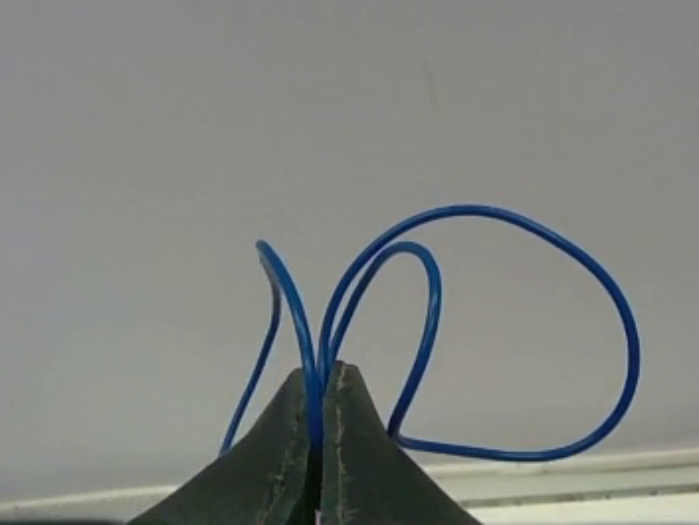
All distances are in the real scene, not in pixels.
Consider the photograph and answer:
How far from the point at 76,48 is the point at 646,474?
1.558 feet

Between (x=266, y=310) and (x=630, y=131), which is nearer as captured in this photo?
(x=630, y=131)

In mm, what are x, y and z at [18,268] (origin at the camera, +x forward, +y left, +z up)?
(562, 237, -5)

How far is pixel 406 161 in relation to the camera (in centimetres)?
44.3

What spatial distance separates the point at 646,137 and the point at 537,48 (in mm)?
78

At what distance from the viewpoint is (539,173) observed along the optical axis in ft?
1.425

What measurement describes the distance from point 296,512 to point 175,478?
695 mm

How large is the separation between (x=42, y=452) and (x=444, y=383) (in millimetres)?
413

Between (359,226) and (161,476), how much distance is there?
38.6 cm

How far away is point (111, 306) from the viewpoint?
57.6 cm

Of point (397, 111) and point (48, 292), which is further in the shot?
point (48, 292)

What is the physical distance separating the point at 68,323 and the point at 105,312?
4.2 centimetres

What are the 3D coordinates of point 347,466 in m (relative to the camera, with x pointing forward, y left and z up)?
(0.094, 0.000, -0.025)

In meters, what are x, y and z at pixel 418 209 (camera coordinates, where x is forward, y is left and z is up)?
(0.465, -0.041, 0.031)

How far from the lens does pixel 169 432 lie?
0.683 m

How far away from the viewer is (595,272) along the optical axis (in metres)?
0.475

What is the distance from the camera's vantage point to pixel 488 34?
0.384 meters

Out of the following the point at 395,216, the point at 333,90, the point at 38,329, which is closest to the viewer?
the point at 333,90

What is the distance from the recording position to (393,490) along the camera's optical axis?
0.282 ft

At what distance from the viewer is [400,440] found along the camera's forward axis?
61.5 centimetres

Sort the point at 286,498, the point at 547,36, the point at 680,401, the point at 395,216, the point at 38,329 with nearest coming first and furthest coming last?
the point at 286,498 → the point at 547,36 → the point at 395,216 → the point at 680,401 → the point at 38,329

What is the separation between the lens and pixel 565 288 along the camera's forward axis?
490 millimetres

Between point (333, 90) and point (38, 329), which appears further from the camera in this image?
point (38, 329)
